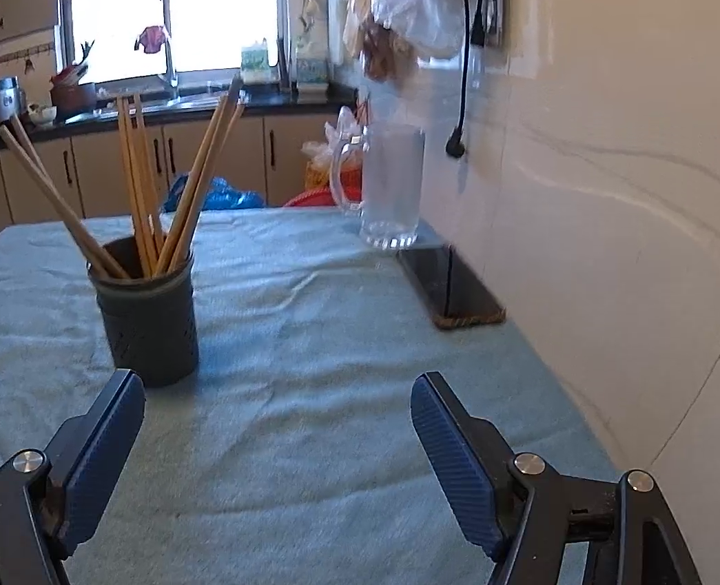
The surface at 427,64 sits 81.1 centimetres from the camera.
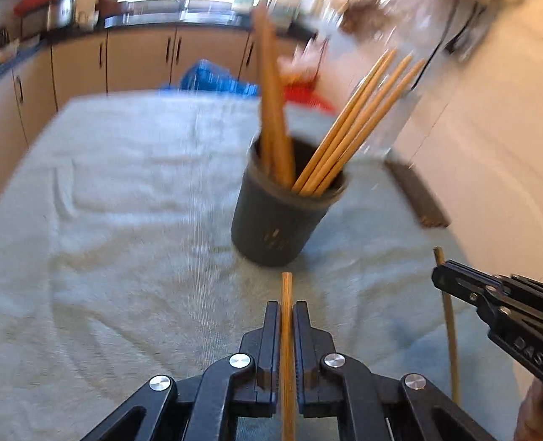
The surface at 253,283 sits 22.7 centimetres from the camera.
